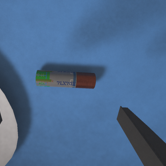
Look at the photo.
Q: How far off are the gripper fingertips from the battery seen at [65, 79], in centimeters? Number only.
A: 5.0
